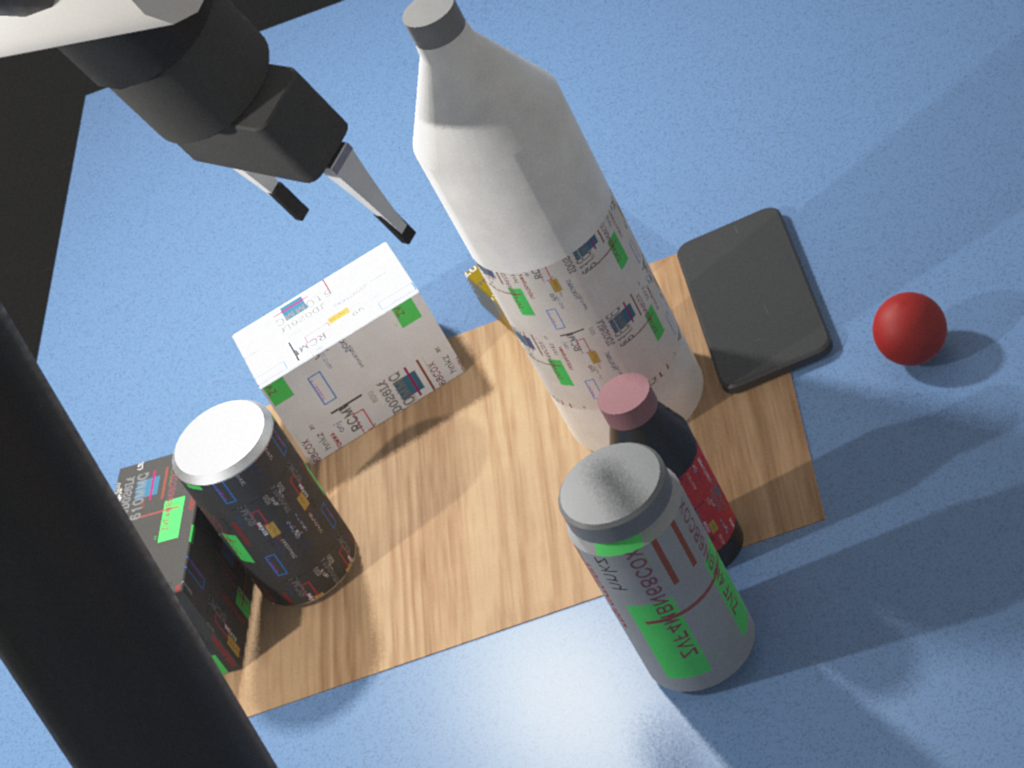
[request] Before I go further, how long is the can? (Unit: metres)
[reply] I'd put the can at 0.13 m.
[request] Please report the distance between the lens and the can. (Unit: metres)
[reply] Estimated at 1.44 m.
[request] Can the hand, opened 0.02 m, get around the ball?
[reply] nope
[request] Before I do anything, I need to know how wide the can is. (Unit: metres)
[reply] Just about 0.07 m.
